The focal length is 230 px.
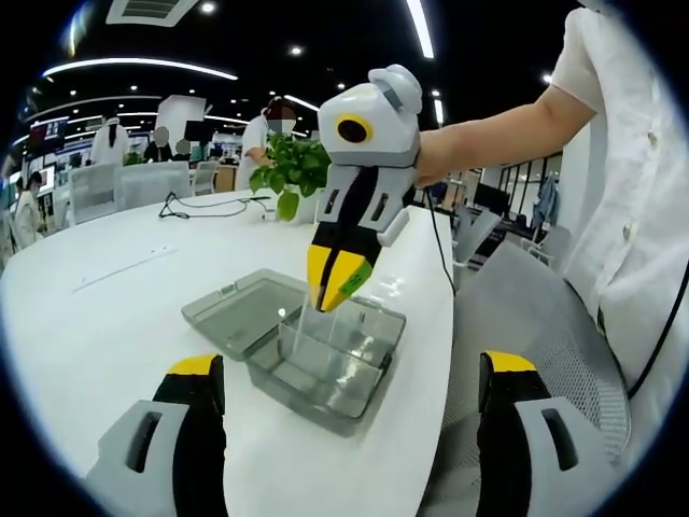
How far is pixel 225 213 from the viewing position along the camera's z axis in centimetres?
71.4

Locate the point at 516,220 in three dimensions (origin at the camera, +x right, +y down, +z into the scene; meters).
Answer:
(2.518, -0.554, 2.719)

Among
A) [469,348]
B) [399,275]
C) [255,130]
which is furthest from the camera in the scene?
[255,130]

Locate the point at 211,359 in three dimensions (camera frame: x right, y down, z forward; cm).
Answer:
(-6.5, 4.8, 8.5)

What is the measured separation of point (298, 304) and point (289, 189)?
0.464m

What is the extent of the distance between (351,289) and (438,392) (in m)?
0.170

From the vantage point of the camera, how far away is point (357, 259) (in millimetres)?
157

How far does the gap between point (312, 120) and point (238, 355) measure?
18.653 ft

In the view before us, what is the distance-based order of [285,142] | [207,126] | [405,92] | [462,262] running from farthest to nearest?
[207,126] → [462,262] → [285,142] → [405,92]

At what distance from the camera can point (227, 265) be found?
394 mm

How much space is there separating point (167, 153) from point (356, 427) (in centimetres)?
428.8

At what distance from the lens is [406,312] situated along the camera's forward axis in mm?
356

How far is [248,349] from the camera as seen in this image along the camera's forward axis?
0.594 ft

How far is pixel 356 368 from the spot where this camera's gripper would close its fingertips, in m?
0.082

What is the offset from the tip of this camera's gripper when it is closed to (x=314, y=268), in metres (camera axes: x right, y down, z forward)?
(-0.029, -0.050, 0.053)

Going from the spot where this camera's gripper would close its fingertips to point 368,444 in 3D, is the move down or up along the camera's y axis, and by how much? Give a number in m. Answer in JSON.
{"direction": "down", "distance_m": 0.105}

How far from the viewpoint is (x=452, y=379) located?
0.243 metres

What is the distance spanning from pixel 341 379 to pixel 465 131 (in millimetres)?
305

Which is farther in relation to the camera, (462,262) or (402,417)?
(462,262)

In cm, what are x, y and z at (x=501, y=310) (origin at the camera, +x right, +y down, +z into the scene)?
(21.7, 7.7, 26.6)

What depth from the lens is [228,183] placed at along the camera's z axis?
3788 millimetres

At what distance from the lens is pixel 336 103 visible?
136 mm

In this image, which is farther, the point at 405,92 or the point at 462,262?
the point at 462,262

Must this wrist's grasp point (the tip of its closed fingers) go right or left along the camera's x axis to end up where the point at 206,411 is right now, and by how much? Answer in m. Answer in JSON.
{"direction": "left", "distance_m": 0.051}

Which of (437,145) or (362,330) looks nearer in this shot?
(437,145)

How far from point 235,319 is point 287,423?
13.4cm

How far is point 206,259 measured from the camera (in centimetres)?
39.6
